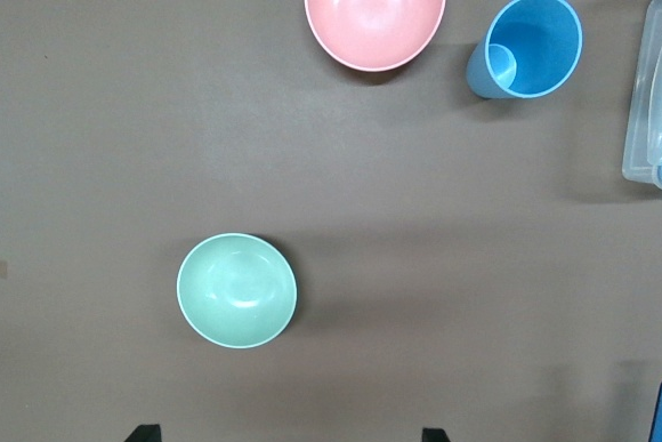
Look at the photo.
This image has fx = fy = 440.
(1) Side offset from my fingertips to the green bowl seen at (236, 286)? (in m) A rough figure will do. Answer in JSON. Count right as positive.
Solution: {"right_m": -0.09}
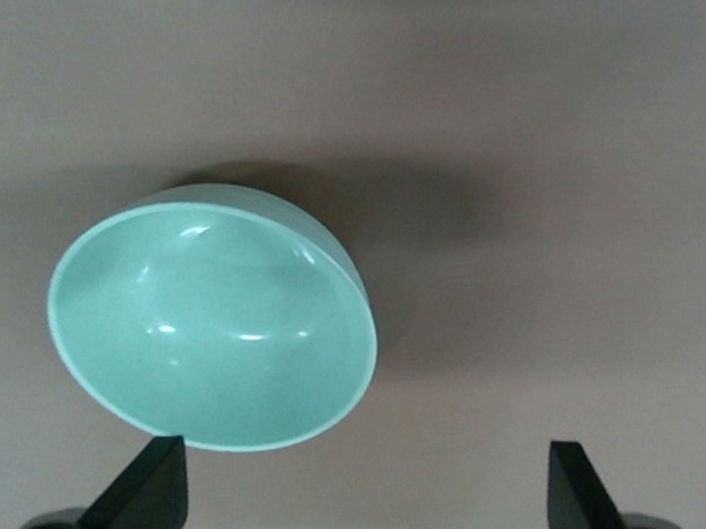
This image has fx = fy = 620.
(2) Side offset from my fingertips to the green bowl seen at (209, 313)? (in m) A rough figure will do. Answer in JSON. Count right as positive.
Solution: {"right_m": -0.09}
